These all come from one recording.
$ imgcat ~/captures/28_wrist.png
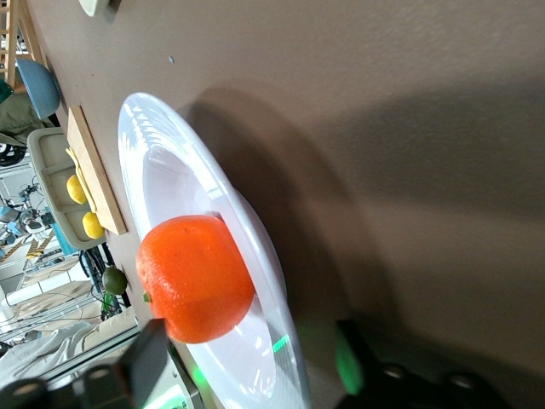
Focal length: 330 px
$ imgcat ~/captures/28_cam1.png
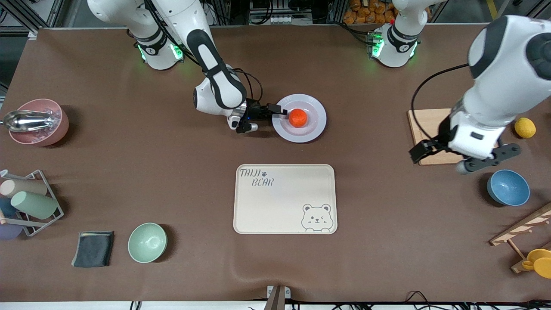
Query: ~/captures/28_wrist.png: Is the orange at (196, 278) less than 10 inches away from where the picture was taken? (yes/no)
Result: yes
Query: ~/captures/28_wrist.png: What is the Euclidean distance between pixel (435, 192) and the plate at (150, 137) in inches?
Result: Roughly 5.8 inches.
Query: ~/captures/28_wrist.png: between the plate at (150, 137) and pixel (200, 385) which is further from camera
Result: Pixel (200, 385) is deeper.
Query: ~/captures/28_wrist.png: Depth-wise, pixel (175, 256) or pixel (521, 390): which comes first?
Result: That's pixel (521, 390).
